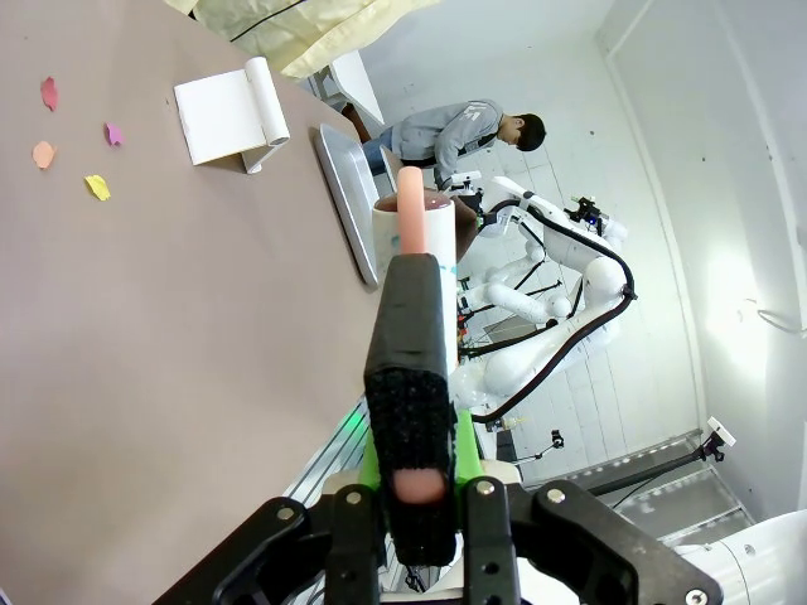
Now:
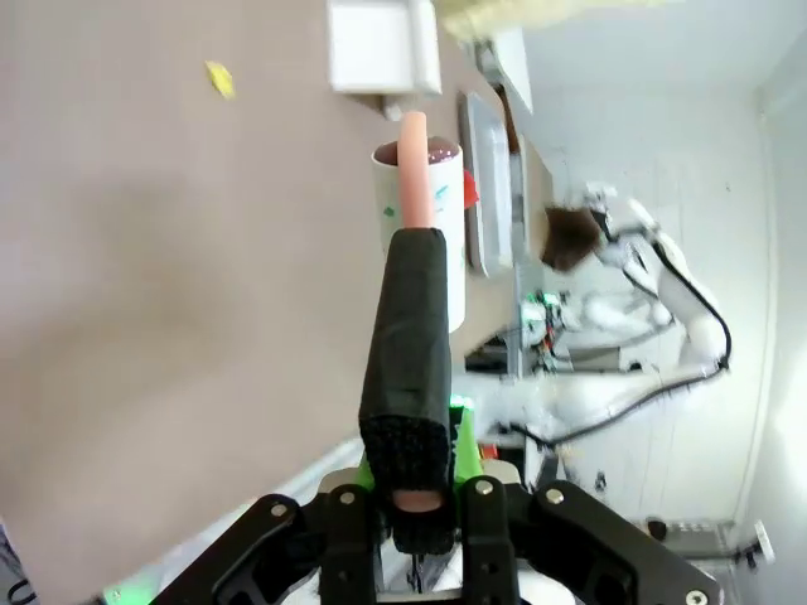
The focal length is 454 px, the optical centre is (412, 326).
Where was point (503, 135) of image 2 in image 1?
[361, 153]
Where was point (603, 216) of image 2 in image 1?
[475, 197]
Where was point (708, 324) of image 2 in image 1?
[602, 264]
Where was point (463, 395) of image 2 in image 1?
hidden
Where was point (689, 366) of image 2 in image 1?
[596, 305]
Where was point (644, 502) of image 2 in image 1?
[608, 442]
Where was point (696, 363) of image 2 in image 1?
[602, 301]
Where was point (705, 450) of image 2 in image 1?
[648, 376]
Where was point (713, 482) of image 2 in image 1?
[666, 402]
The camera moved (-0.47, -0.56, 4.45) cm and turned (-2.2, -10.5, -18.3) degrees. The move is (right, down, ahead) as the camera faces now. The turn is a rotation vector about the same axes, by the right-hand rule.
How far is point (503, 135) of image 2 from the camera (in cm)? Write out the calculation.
In image 1: (361, 153)
Lens distortion: too large to triangulate
Depth ≈ 104.2 cm
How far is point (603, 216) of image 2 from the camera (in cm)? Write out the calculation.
In image 1: (475, 197)
Lens distortion: too large to triangulate
Depth ≈ 102.8 cm
